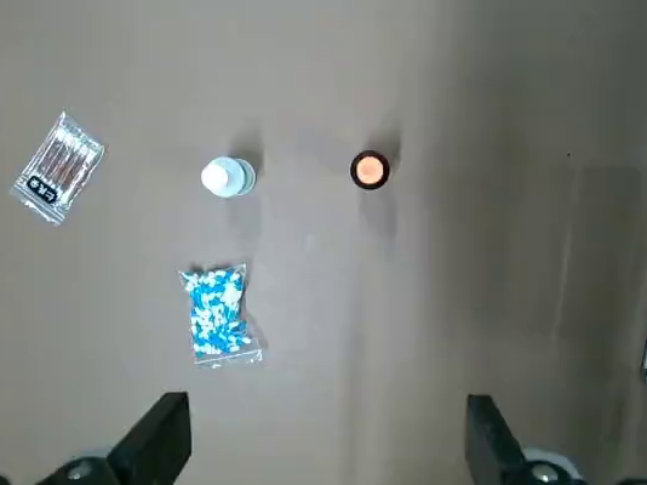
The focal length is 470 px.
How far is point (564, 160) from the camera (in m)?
0.59
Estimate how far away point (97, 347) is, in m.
0.65
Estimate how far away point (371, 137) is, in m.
0.59
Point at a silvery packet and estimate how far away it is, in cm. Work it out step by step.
Pixel: (58, 170)
Edges: (35, 153), (84, 185)
Apparent span = √((84 - 35)² + (185 - 153)²) = 59 px
Actual span ≈ 7.4 cm
Depth = focal length × actual span / apparent span = 470 × 7.4 / 59 = 58.9 cm
